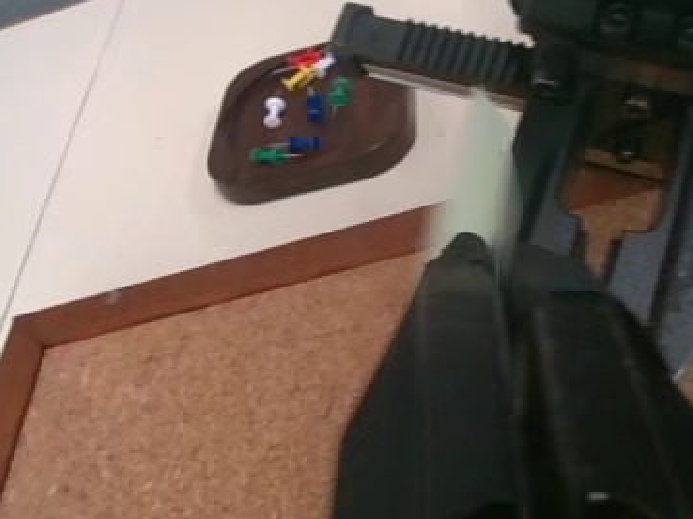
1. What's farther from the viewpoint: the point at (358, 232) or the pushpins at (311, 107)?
pushpins at (311, 107)
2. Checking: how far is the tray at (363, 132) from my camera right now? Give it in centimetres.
30.8
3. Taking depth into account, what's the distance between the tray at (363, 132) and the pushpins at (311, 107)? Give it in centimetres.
3.3
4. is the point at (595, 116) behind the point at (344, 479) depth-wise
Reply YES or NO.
YES
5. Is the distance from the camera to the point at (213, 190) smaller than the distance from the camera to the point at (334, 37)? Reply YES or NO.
NO
